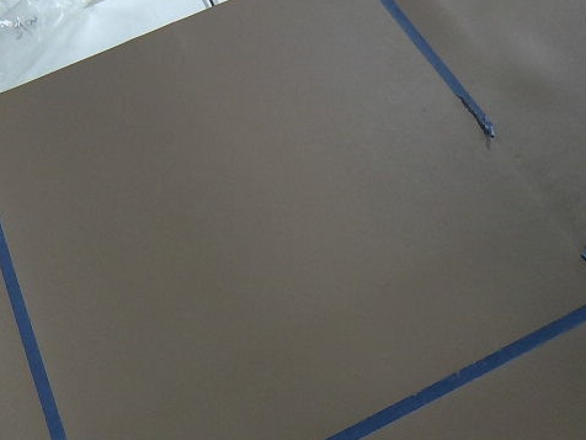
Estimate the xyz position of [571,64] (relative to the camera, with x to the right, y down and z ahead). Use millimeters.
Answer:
(239, -133, 513)

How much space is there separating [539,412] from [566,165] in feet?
0.645

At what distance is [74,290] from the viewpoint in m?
0.429

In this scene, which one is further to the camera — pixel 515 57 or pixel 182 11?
pixel 182 11

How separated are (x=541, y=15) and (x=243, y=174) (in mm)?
309

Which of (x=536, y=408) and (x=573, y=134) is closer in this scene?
(x=536, y=408)

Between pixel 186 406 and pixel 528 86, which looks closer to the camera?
pixel 186 406

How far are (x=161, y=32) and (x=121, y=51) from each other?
1.65 inches

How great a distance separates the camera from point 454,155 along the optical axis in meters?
0.476

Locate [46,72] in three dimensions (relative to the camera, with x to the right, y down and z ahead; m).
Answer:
(-0.283, -0.170, 0.649)

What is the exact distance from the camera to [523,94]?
0.501 meters

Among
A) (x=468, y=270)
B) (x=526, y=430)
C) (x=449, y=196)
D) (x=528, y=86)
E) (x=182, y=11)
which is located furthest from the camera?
(x=182, y=11)

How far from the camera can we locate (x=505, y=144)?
47.9 centimetres

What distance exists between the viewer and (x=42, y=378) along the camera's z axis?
1.309 ft

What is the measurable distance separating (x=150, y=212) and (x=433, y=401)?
255 millimetres

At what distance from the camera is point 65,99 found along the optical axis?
508mm

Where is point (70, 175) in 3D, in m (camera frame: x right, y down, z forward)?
(-0.187, -0.037, 0.474)

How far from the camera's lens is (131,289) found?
1.406 ft

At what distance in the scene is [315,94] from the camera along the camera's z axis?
0.505 m

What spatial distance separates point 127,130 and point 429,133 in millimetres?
256

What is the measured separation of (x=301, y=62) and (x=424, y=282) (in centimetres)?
22.8

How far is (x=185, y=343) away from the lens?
0.410 m

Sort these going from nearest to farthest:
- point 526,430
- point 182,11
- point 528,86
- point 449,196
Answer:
point 526,430 < point 449,196 < point 528,86 < point 182,11
